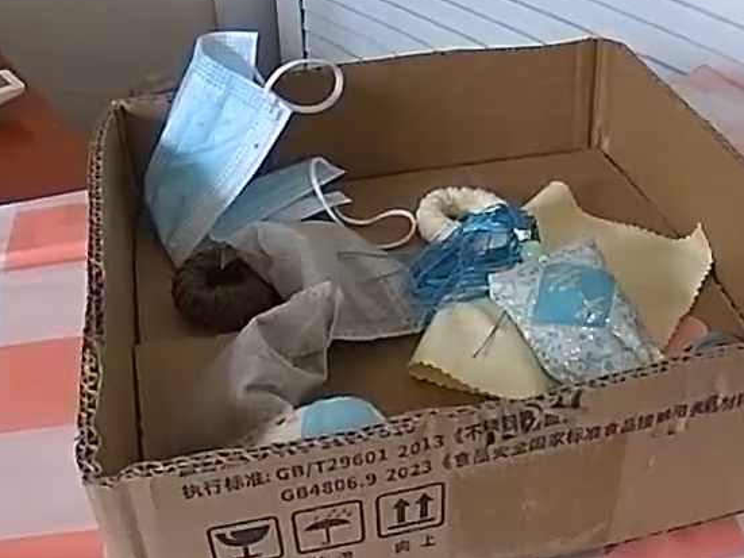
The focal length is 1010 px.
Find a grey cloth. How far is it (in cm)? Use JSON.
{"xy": [297, 257], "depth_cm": 37.9}
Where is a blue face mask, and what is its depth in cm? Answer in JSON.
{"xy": [223, 129], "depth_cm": 42.1}
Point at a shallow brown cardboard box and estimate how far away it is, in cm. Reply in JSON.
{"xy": [455, 488], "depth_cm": 27.9}
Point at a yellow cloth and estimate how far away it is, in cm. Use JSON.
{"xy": [470, 347], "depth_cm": 35.6}
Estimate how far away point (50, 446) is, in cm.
38.0
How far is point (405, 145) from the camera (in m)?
0.48
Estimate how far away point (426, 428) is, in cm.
26.3
